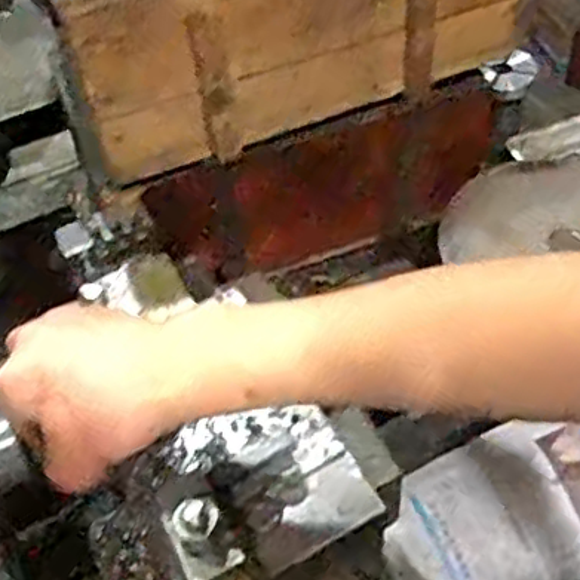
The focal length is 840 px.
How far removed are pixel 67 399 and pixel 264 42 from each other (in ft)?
1.086

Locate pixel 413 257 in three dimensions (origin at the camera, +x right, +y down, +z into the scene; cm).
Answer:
(11.7, -3.1, 79.3)

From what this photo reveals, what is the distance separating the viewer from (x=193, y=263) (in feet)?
2.074

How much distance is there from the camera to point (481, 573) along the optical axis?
60.3 centimetres

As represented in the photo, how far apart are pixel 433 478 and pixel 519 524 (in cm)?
7.0

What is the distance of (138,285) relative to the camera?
23.48 inches

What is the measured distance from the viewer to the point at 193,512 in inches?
14.92

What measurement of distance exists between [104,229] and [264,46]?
179 mm

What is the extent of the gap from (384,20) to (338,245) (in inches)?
9.11

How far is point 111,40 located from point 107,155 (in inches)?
3.64

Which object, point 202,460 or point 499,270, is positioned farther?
point 202,460

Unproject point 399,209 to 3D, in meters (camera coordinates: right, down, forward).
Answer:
(0.101, -0.074, 0.768)

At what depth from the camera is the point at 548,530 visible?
2.027 feet

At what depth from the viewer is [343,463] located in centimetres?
45.6

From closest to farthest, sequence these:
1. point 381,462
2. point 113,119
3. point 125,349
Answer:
point 125,349
point 381,462
point 113,119

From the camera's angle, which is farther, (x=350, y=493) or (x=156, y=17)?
(x=156, y=17)

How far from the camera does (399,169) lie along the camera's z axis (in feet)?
2.443

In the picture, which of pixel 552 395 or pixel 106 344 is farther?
pixel 106 344

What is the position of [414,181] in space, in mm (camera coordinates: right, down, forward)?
(113, -98, 753)

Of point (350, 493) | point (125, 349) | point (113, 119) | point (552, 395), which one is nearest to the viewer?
point (552, 395)

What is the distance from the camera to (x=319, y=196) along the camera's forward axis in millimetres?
769

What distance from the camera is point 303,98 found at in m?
0.654

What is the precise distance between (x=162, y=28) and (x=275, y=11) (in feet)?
0.270
